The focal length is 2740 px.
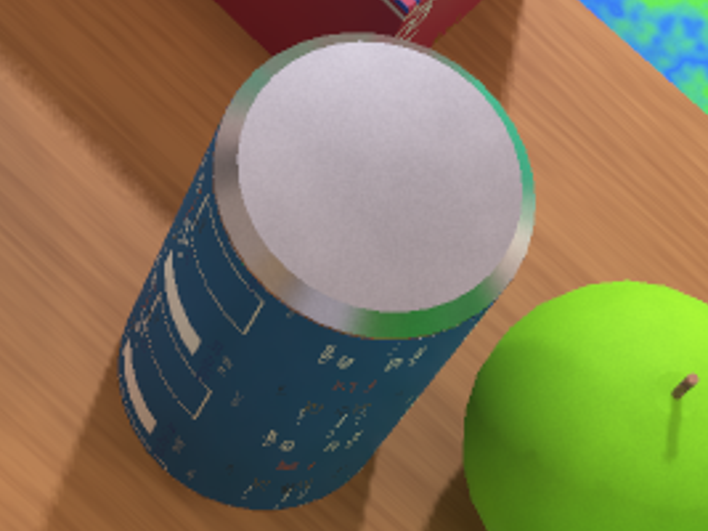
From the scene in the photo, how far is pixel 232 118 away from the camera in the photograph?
21.28 inches

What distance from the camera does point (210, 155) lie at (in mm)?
543

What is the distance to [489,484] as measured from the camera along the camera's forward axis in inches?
24.11

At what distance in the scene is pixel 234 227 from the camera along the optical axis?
532 mm

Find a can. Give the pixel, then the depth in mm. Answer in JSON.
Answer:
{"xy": [322, 269], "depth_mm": 530}

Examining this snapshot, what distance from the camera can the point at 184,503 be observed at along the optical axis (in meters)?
0.635

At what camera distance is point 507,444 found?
1.988 feet
